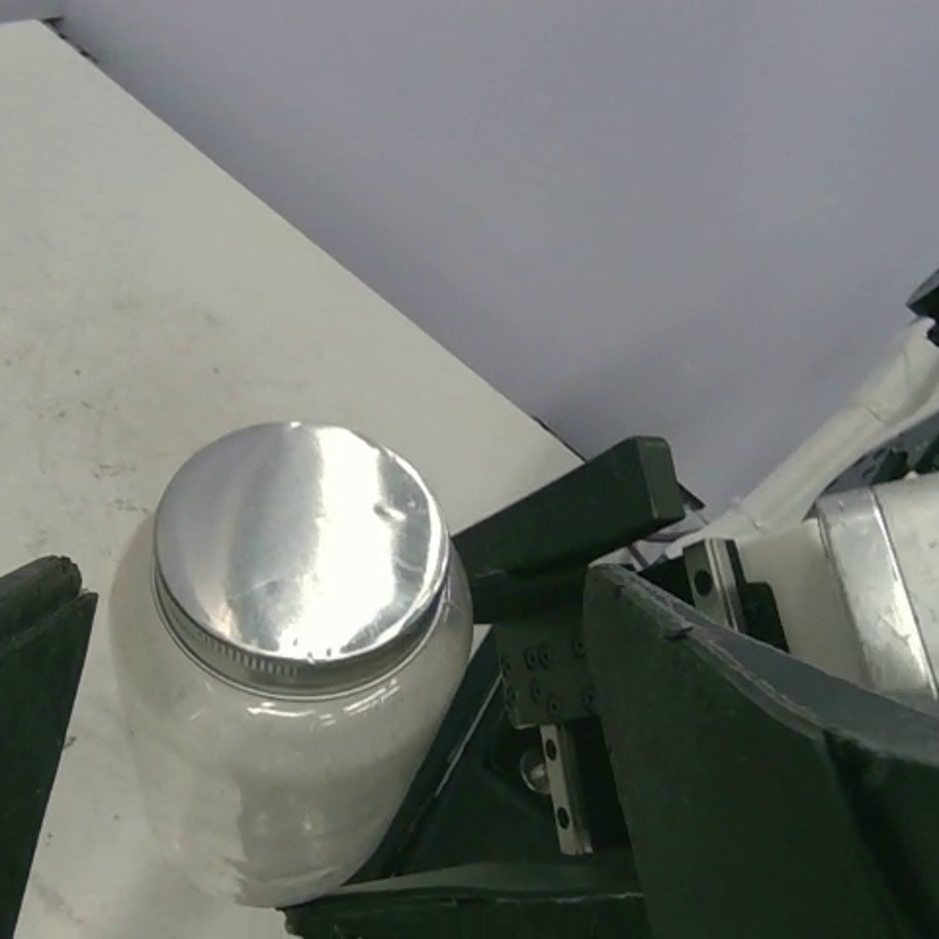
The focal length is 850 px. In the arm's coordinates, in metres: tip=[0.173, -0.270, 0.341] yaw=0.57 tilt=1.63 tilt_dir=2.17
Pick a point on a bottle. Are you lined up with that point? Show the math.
Bottle: at (292, 611)
Where the gripper would land if it went straight down: (330, 576)
Gap right in the picture ≈ -0.007 m
Gap up in the picture ≈ -0.010 m
Picture right, in the arm's axes = (cos(yaw), sin(yaw)) = (cos(0.57), sin(0.57)) = (0.842, 0.540)
Picture up, in the arm's axes = (-sin(yaw), cos(yaw)) = (-0.540, 0.842)
Move = gap right * picture right + gap up * picture up = -0.007 * (0.842, 0.540) + (-0.010) * (-0.540, 0.842) = (0.000, -0.012) m
New position = tip + move = (0.173, -0.270) + (0.000, -0.012) = (0.173, -0.282) m
Distance to move = sqrt(0.000^2 + (-0.012)^2) = 0.012 m
Lined up (within 0.02 m)? 0.012 < 0.02, so yes
